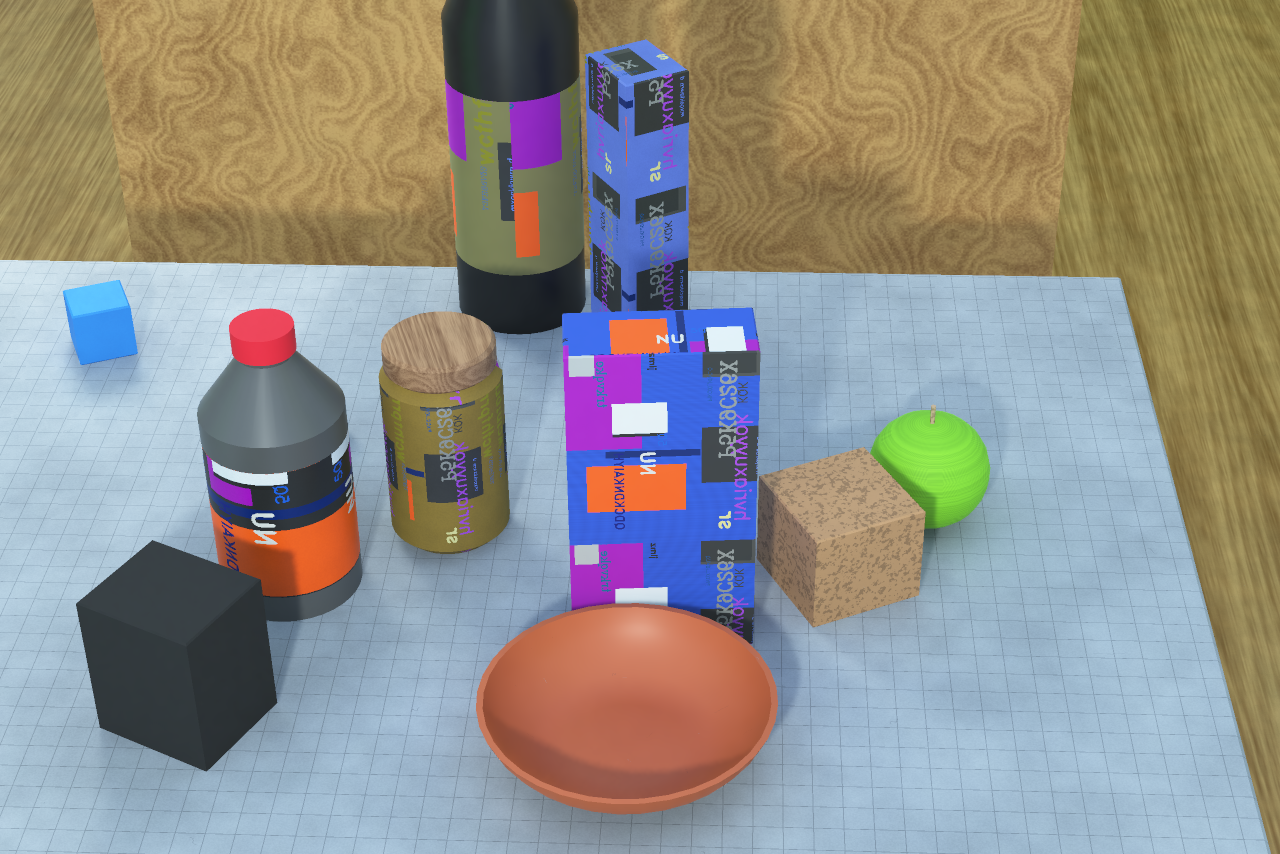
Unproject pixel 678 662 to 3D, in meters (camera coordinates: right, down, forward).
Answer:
(0.018, 0.110, 1.032)

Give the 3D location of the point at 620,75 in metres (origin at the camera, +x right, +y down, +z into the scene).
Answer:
(-0.010, -0.183, 1.150)

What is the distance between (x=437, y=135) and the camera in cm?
167.3

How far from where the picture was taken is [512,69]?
120.3 cm

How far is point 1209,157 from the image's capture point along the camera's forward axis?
9.601 feet

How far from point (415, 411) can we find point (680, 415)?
0.152m

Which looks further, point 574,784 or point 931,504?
point 931,504

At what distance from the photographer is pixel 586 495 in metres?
1.009

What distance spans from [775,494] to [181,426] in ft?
1.157

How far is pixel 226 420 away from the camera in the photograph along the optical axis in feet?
3.371

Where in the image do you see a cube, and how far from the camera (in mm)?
(100, 322), 1263 mm

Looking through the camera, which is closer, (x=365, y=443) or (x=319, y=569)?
(x=319, y=569)

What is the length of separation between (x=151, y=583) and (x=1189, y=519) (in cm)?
150.1

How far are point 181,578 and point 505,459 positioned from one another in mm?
194

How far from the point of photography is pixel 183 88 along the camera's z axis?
5.448 ft

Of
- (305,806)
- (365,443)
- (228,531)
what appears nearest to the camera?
(305,806)

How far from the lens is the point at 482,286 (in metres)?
1.287

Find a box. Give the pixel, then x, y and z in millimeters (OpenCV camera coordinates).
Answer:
(839,536), at (94, 52, 1048)

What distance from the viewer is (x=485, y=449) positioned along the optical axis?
1.092m
